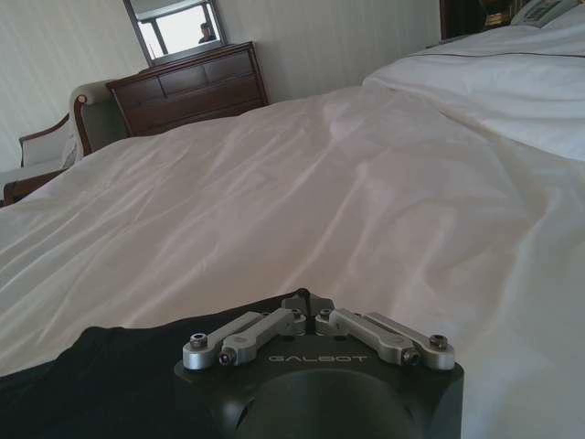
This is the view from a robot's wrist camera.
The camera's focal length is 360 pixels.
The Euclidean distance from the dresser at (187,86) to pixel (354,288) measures 2.713 m.
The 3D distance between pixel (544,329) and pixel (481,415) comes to 0.078 m.
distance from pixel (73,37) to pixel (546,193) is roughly 3.556 m
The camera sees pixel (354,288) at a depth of 0.337 m.
